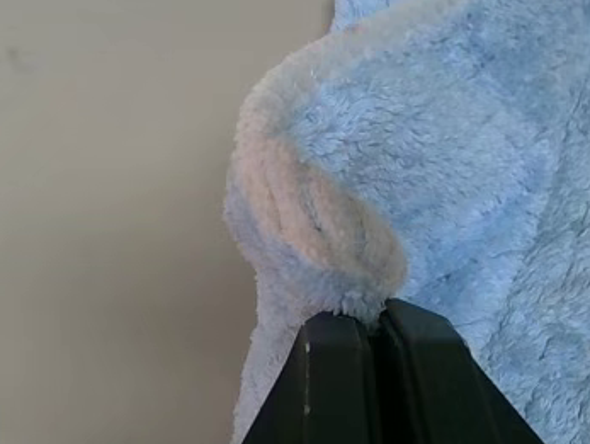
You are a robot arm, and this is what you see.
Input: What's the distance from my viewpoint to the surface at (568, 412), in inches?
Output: 4
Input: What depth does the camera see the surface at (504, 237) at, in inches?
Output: 5
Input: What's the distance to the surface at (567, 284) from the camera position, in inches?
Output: 4
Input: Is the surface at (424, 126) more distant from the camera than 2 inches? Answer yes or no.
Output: Yes.
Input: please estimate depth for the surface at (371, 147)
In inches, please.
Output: 4
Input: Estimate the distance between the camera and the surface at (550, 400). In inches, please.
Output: 4
